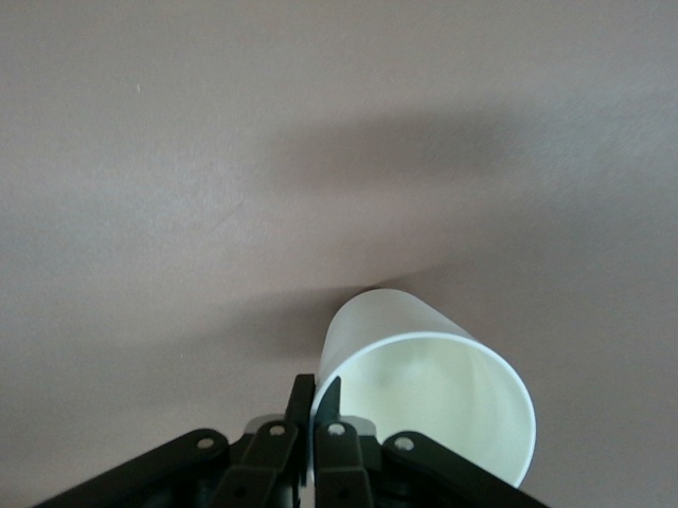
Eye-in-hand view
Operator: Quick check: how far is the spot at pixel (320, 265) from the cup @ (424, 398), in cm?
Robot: 8.3
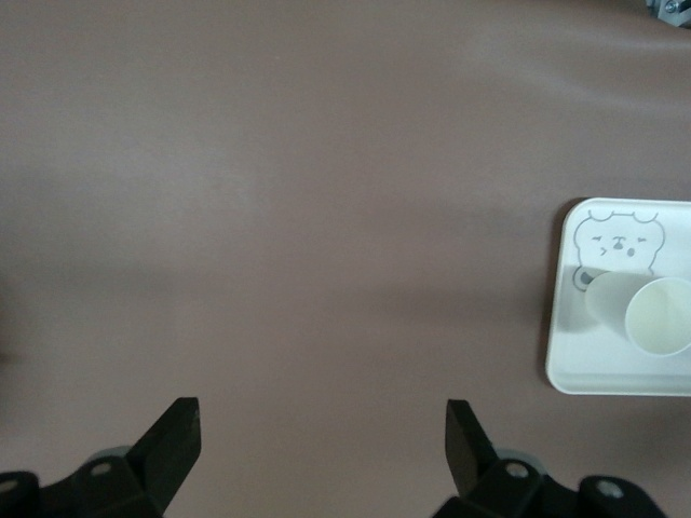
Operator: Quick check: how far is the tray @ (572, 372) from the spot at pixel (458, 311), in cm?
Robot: 15.5
